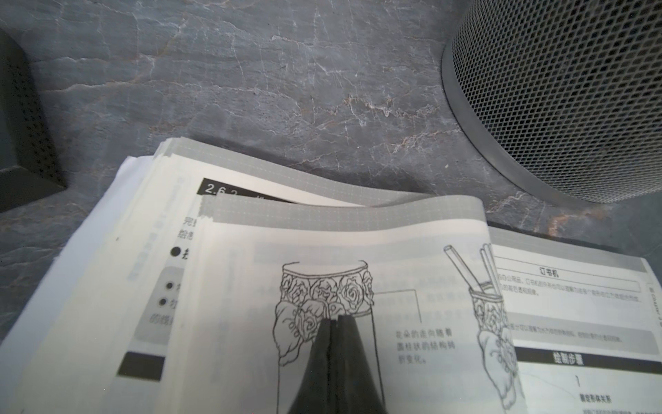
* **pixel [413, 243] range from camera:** 12.0 centimetres.
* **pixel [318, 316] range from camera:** 10.6 centimetres.
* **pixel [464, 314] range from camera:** 10.2 centimetres.
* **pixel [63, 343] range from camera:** 8.8 centimetres.
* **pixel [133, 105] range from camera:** 14.8 centimetres.
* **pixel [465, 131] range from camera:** 20.1 centimetres.
